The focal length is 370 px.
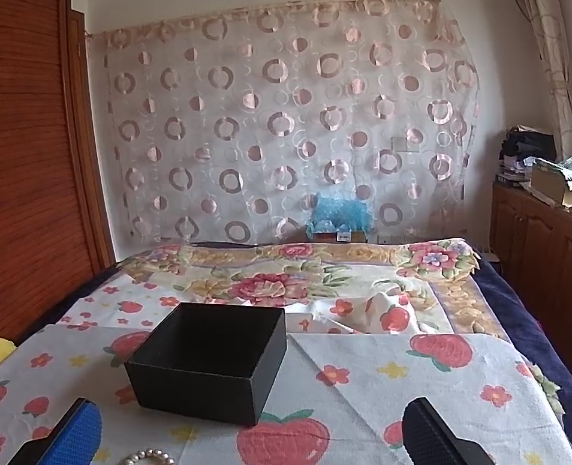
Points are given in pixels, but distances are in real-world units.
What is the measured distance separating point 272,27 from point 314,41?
25.4cm

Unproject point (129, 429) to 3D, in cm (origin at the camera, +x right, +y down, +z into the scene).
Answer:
(-14.5, 17.9, 28.6)

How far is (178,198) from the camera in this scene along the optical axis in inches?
88.90

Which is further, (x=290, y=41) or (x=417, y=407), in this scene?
(x=290, y=41)

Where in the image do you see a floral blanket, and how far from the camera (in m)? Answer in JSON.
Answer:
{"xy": [285, 273], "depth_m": 1.344}

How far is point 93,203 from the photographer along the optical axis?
4.453ft

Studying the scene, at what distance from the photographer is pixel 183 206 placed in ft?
7.46

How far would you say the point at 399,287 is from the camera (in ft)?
3.89

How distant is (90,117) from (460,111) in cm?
226.9

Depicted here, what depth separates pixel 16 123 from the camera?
92.4cm

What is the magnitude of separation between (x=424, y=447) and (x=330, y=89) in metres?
2.14

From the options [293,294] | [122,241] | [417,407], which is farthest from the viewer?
[122,241]

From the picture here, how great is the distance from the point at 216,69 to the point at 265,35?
35.4 cm

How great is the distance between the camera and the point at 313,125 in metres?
2.09

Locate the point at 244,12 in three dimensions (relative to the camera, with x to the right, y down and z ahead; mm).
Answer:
(-206, -1327, 1919)

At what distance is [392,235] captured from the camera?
2181 mm

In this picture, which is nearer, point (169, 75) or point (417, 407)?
point (417, 407)

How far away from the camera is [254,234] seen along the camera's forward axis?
7.485ft
